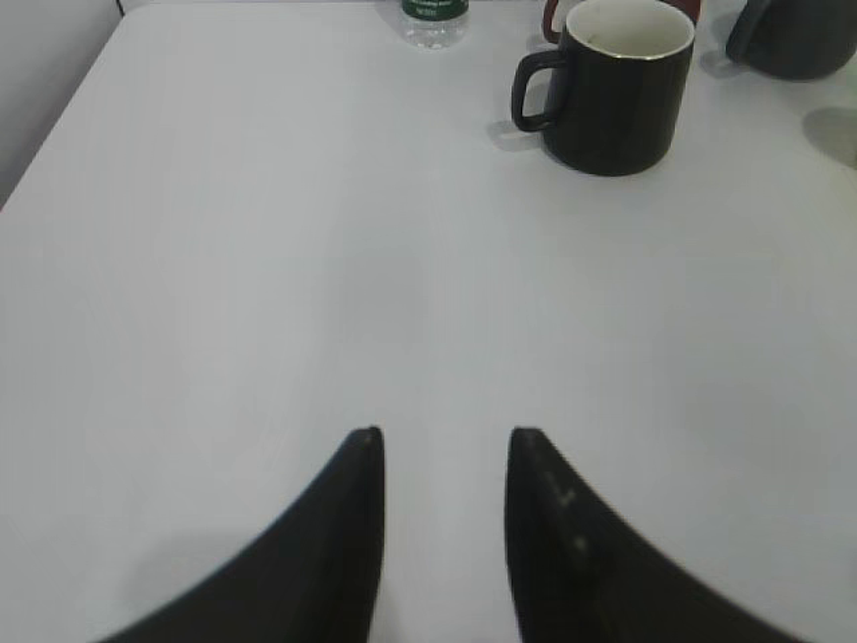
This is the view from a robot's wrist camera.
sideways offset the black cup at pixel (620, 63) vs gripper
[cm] right: 11.0
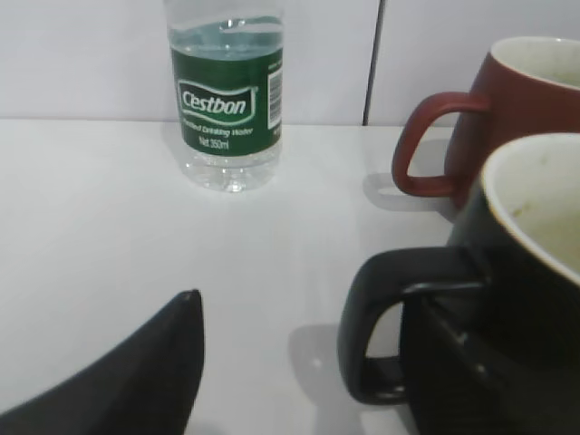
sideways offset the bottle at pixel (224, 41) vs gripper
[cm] left: 3.4
